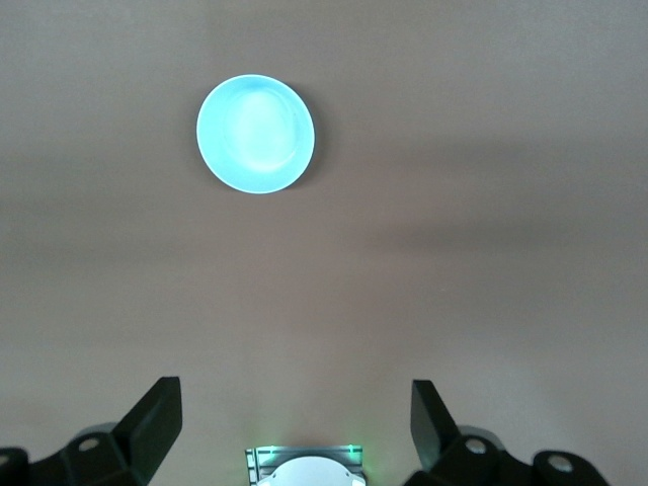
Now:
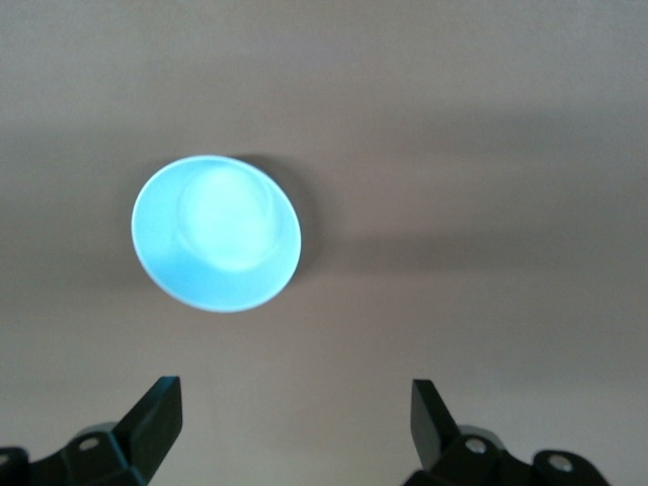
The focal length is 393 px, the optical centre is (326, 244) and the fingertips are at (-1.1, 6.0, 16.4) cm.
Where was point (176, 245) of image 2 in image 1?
[221, 149]
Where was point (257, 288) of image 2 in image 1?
[278, 180]
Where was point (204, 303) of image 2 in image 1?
[237, 187]
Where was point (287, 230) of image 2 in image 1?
[303, 137]
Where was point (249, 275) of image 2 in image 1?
[272, 174]
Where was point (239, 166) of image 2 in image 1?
[274, 90]
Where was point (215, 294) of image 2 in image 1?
[246, 184]
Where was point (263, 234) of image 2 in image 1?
[284, 144]
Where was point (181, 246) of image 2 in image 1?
[224, 151]
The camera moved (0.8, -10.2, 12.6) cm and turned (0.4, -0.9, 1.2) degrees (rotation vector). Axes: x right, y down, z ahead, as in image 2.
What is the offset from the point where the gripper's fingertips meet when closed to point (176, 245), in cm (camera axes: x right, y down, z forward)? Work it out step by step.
In image 1: (221, 149)
Lens distortion: small
Without the rotation = (221, 149) rotated by (-0.4, 0.9, -1.2) degrees = (226, 154)
Disparity in y = 154 - 245 = -91 px
Pixels from centre = 154 - 244 = -90 px
Depth = (focal length * move down - pixels from centre * move ahead) / disparity = (393 * (-10.2) - (-90) * 12.6) / (-91) = (-4008.6 - (-1134)) / (-91) = -2874.6 / (-91) = 31.6 cm
Right of the camera = (x - centre x) * depth / focal length = (176 - 326) * 31.6 / 393 = -12.1 cm
Down from the camera = (y - centre y) * depth / focal length = (245 - 244) * 31.6 / 393 = 0.1 cm
Offset = (right, down, depth) - fingertips = (-12.1, 0.1, 31.6) - (-1.1, 6.0, 16.4) = (-11.0, -5.9, 15.2) cm
Between the fingers? no
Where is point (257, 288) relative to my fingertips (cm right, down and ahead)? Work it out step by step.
In image 1: (278, 180)
Lens distortion: small
Without the rotation = (278, 180) rotated by (-0.4, 0.9, -1.2) degrees = (283, 184)
Disparity in y = 184 - 288 = -104 px
Pixels from centre = 184 - 244 = -60 px
Depth = (focal length * move down - pixels from centre * move ahead) / disparity = (393 * (-10.2) - (-60) * 12.6) / (-104) = (-4008.6 - (-756)) / (-104) = -3252.6 / (-104) = 31.3 cm
Right of the camera = (x - centre x) * depth / focal length = (257 - 326) * 31.3 / 393 = -5.5 cm
Down from the camera = (y - centre y) * depth / focal length = (288 - 244) * 31.3 / 393 = 3.5 cm
Offset = (right, down, depth) - fingertips = (-5.5, 3.5, 31.3) - (-1.1, 6.0, 16.4) = (-4.4, -2.5, 14.9) cm
Between the fingers? no
